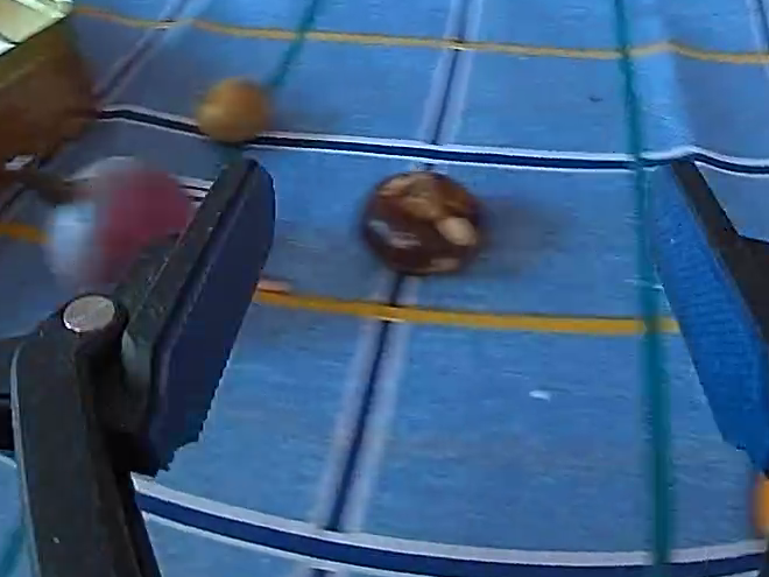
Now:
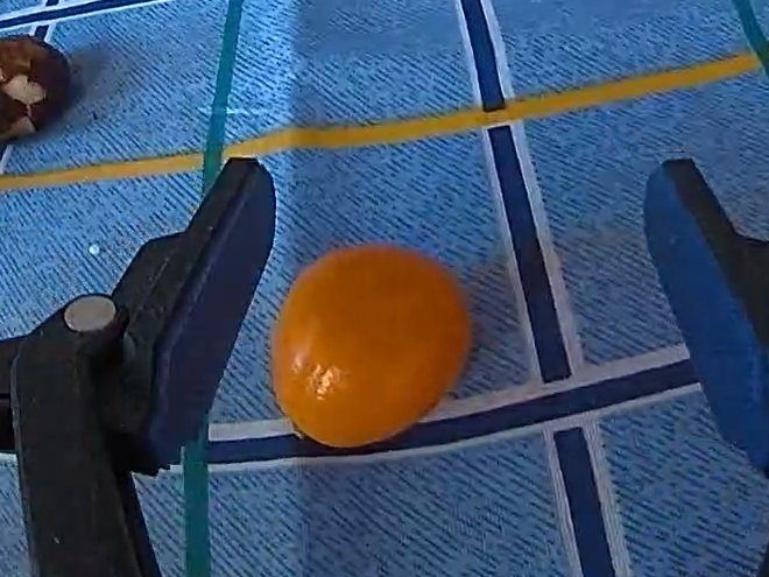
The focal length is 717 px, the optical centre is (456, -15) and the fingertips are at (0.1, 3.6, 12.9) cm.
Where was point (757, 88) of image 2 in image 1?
out of view
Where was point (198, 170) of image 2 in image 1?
[641, 336]
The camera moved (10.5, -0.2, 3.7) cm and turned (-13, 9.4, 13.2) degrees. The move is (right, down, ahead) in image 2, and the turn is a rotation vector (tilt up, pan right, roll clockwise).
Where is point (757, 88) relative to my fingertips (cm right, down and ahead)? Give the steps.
Match in image 1: out of view, so can't triangulate
Estimated depth ~ 18.0 cm
Right of the camera ~ 8.1 cm
Down from the camera ~ 2.8 cm
Offset = (right, down, depth) - fingertips = (8.1, 2.8, 18.0) - (0.1, 3.6, 12.9) = (8.0, -0.8, 5.1) cm
Would closing now pinch that exact spot? no
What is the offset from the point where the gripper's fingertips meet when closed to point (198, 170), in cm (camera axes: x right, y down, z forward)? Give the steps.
Match in image 1: (641, 336)
Lens distortion: too large to triangulate
Estimated depth ~ 17.5 cm
Right of the camera ~ -6.8 cm
Down from the camera ~ 4.9 cm
Offset = (right, down, depth) - fingertips = (-6.8, 4.9, 17.5) - (0.1, 3.6, 12.9) = (-6.9, 1.3, 4.6) cm
Would closing now pinch that exact spot? no
